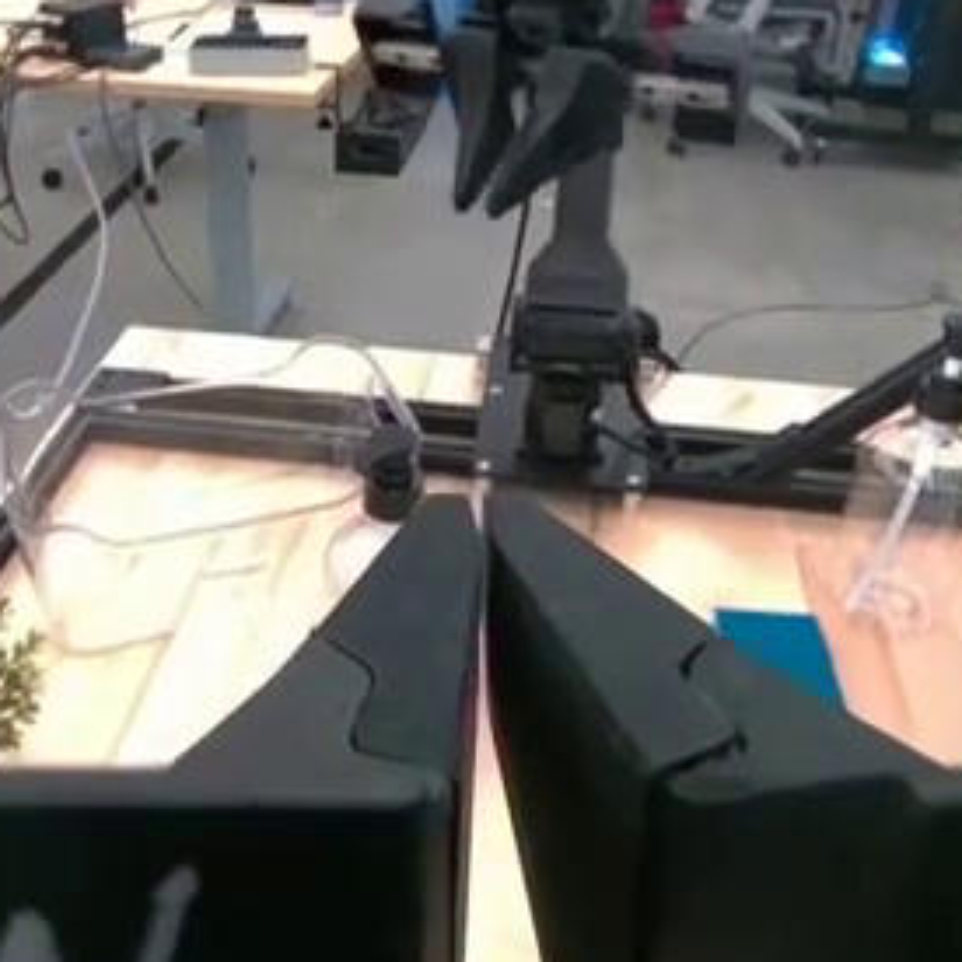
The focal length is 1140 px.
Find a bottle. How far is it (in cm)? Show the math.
Position in the image: (918, 491)
Opposite edges: (894, 626), (955, 317)
Size in pixels = √((955 − 894)² + (626 − 317)²) = 315 px
Actual size ≈ 20.0 cm
Depth = focal length × actual size ÷ size in pixels = 1140 × 20.0 ÷ 315 = 72.4 cm
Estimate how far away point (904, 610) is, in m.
0.723
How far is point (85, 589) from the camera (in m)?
0.731
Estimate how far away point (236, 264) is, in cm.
275.4
